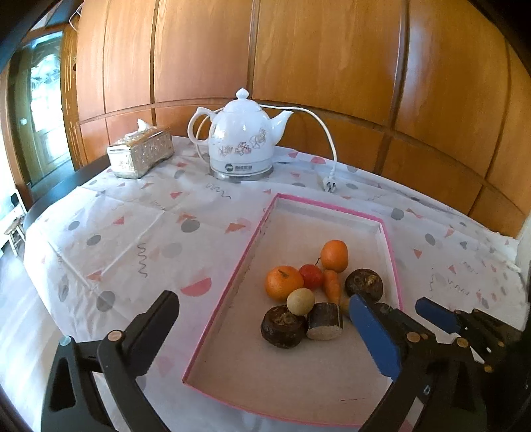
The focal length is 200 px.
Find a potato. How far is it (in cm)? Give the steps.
Pixel: (301, 300)
Edge pixels: (290, 311), (311, 290)
Size in the image = sqrt((311 - 290)^2 + (311 - 290)^2) = 30 px
True size ≈ 2.7 cm
Distance = focal length * true size / size in the image = 200 * 2.7 / 30 = 18.0 cm
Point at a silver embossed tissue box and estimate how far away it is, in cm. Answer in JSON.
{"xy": [135, 153], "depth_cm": 39.6}
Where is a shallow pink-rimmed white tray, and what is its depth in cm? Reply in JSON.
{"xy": [331, 383], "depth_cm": 14.0}
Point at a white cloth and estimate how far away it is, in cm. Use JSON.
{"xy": [116, 242], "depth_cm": 26.1}
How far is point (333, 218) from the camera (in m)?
0.322
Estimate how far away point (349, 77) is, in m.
0.351
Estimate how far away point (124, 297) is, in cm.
19.0
